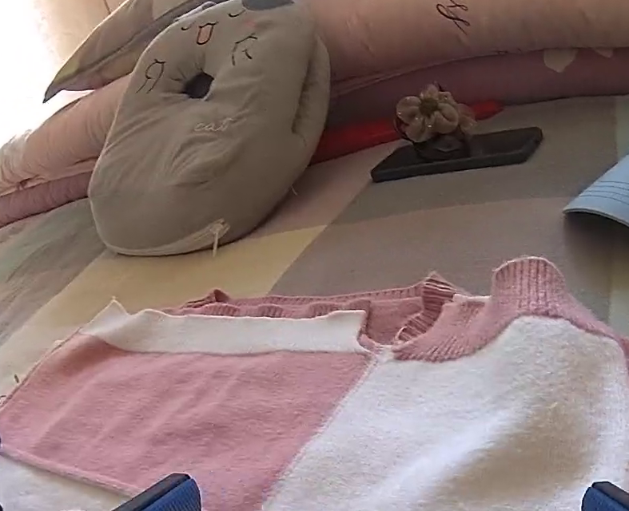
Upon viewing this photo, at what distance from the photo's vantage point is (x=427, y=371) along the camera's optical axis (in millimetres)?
268

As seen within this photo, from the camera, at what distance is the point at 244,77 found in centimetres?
61.1

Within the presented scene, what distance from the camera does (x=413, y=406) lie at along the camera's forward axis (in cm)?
25.0

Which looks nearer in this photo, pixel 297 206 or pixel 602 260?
pixel 602 260

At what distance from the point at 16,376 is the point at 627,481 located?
52.5 centimetres

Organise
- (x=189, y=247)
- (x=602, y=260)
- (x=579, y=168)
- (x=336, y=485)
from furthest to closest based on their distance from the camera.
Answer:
(x=189, y=247) → (x=579, y=168) → (x=602, y=260) → (x=336, y=485)

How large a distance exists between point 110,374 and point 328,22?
1.581ft

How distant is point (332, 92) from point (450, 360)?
51.5 centimetres

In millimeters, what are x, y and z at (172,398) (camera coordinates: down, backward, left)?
(84, -345, 87)

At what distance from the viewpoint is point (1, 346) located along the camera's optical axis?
1.966 feet

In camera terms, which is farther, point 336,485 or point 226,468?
point 226,468

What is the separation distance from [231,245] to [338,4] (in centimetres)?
32.8

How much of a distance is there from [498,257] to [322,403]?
164 millimetres

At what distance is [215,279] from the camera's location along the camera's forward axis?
0.516m

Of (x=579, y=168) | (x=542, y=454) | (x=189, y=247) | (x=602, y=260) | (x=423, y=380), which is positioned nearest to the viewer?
(x=542, y=454)

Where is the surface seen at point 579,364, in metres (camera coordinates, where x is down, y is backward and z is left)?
(0.041, -0.214, -0.103)

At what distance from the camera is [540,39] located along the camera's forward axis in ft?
1.916

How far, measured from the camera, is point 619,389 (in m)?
0.204

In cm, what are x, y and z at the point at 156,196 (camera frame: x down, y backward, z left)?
(-6.4, -61.0, 16.6)

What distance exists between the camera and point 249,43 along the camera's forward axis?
636 mm

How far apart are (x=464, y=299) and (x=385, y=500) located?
14.3 cm

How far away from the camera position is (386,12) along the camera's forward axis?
64.1cm

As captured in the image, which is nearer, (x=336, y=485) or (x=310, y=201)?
(x=336, y=485)
